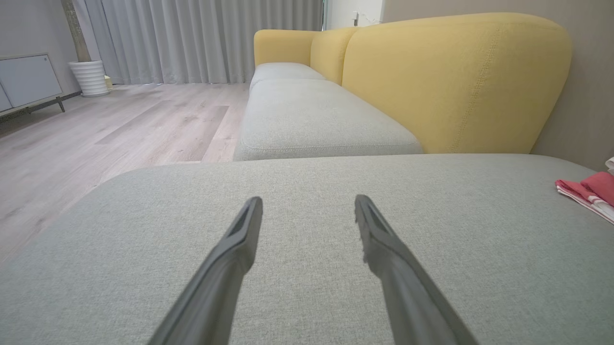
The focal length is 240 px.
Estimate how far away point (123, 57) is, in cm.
309.2
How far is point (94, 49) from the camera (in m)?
2.867
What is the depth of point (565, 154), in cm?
63.6
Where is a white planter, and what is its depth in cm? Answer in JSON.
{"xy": [89, 77], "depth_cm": 248.9}
